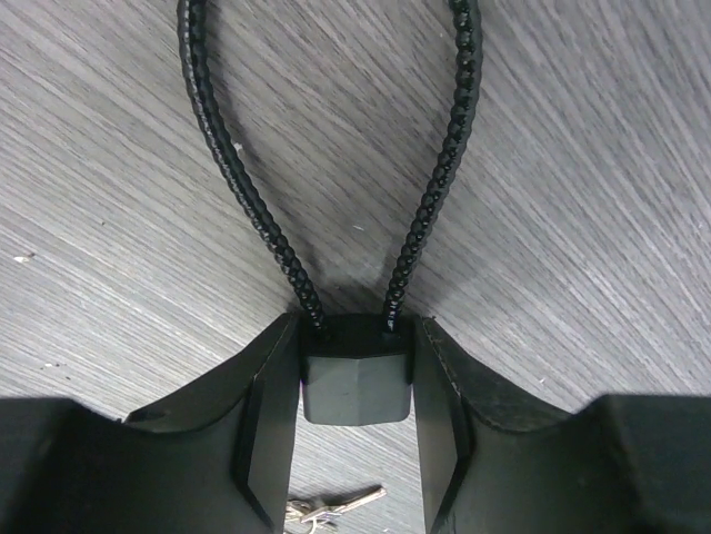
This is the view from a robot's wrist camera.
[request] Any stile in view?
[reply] no
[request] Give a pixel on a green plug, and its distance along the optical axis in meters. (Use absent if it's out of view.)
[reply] absent
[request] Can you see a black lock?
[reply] yes
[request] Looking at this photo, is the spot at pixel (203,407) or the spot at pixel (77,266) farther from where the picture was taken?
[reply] the spot at pixel (77,266)
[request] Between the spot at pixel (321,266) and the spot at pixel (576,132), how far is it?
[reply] ~0.074 metres
